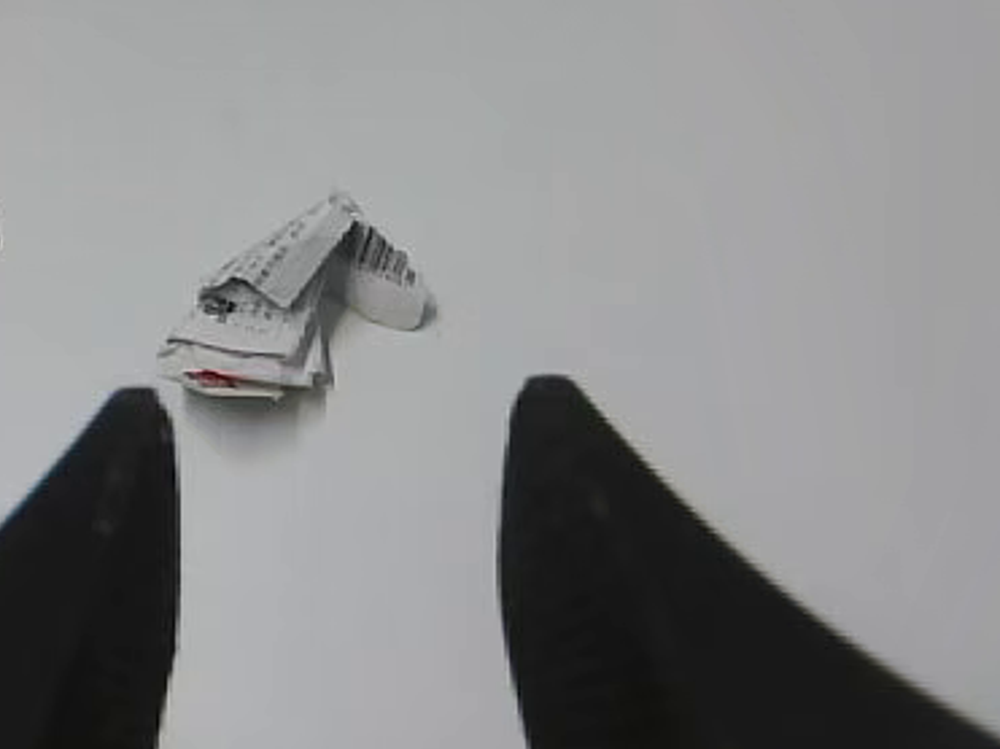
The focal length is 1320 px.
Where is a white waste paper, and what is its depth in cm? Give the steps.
Position in the image: (252, 340)
Opposite edges: (180, 381), (392, 249)
Span in the image = sqrt((392 - 180)^2 + (381 - 249)^2) = 250 px
Actual span: about 6.9 cm
Depth = focal length * actual span / span in the image = 1320 * 6.9 / 250 = 36.4 cm
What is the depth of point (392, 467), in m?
0.346
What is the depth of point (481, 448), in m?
0.347
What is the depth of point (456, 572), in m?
0.328
